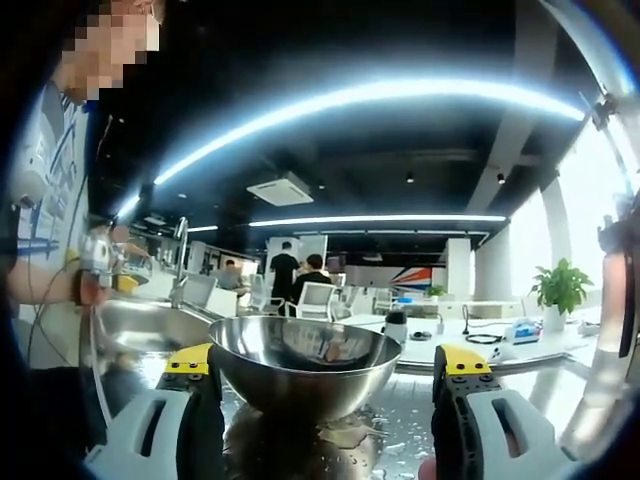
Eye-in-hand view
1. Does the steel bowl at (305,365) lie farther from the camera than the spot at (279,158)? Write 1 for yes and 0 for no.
0
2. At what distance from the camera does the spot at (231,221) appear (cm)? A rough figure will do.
528
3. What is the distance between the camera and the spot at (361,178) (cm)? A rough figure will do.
342
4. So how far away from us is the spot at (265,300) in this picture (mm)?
3062
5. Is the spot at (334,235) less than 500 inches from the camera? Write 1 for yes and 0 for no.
1
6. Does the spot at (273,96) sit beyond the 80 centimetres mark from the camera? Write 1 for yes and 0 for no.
1
